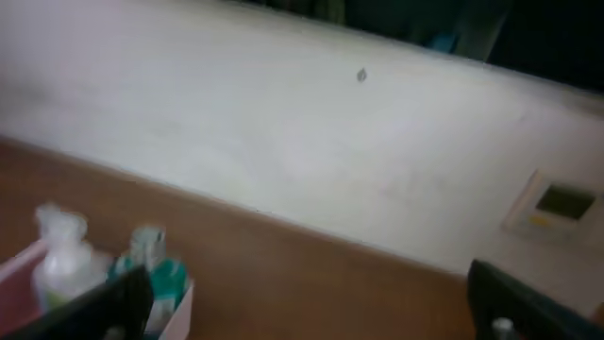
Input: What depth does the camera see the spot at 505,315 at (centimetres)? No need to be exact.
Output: 8 cm
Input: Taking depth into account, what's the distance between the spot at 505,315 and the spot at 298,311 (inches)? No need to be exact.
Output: 17 in
